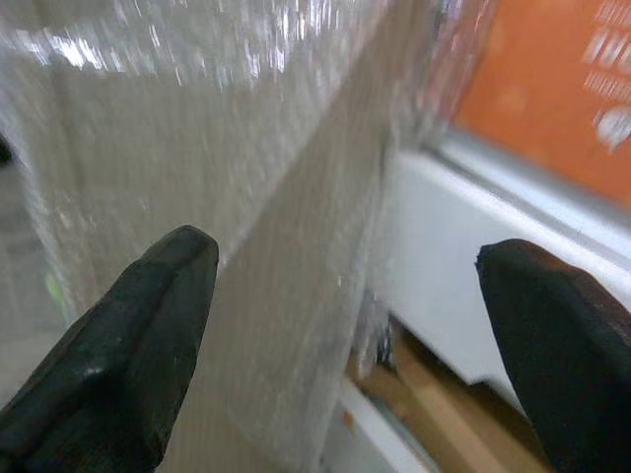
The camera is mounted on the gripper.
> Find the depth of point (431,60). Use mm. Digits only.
242
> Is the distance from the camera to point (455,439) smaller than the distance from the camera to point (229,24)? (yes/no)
No
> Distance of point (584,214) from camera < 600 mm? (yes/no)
Yes
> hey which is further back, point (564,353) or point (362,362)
point (362,362)
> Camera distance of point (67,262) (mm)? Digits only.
208
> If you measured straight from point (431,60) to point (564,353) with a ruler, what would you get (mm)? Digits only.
215
